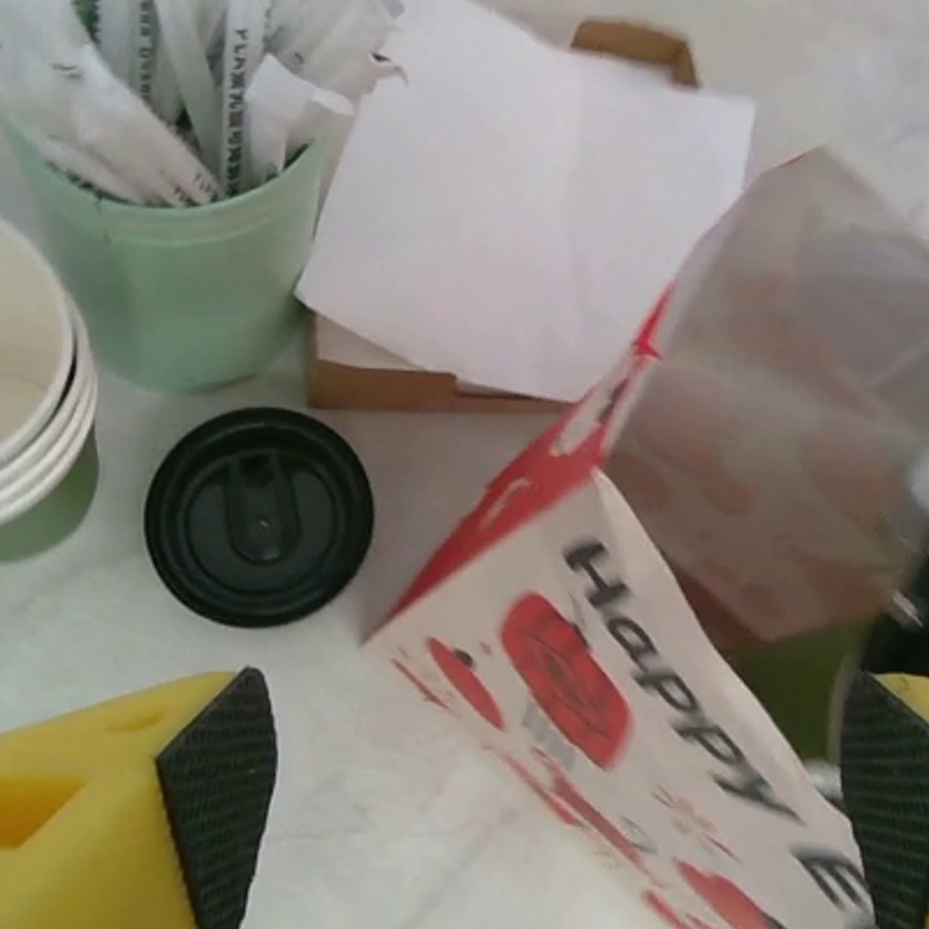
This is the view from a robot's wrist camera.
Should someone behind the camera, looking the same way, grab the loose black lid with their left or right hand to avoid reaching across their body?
left

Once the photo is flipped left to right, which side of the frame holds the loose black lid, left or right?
right

